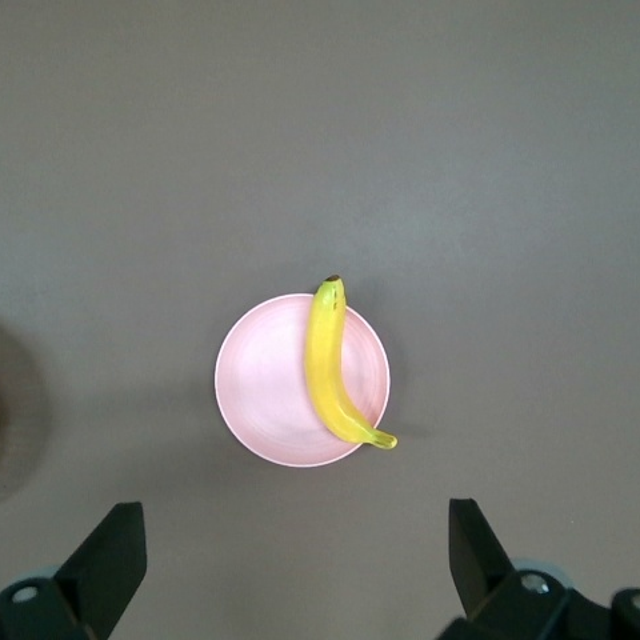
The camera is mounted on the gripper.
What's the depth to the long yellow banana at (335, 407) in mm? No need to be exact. 561 mm
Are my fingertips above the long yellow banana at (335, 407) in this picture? no
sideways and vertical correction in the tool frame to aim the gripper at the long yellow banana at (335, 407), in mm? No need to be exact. 19 mm right, then 78 mm down
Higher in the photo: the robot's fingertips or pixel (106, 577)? the robot's fingertips
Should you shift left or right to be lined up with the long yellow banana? right
